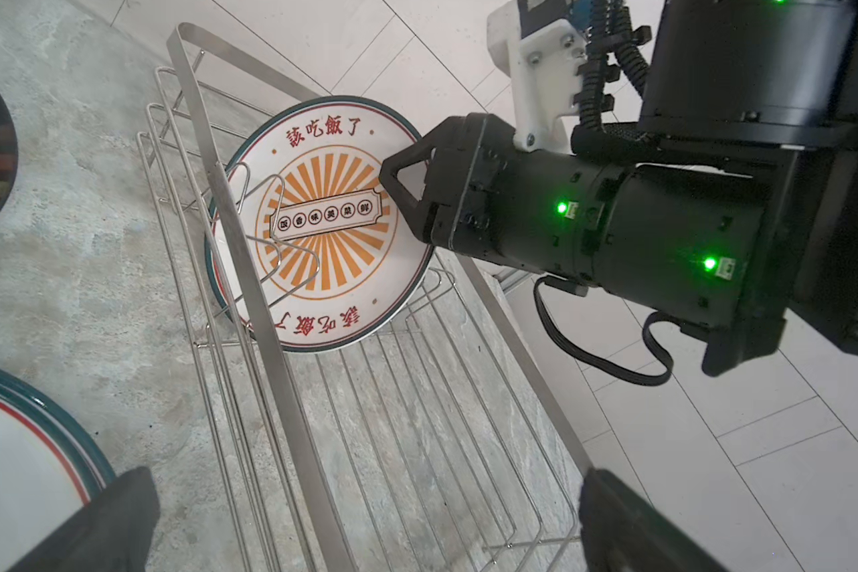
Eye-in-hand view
fingers to the dish rack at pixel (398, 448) how far
In millimeters, please. Reply in plain English.

Straight-line range from the fingertips to the dish rack: 326 mm.

fingers to the lettered plate at pixel (336, 253) how far
In millimeters, please. Reply in plain English.

Straight-line range from the fingertips to the lettered plate at pixel (336, 253): 218 mm.

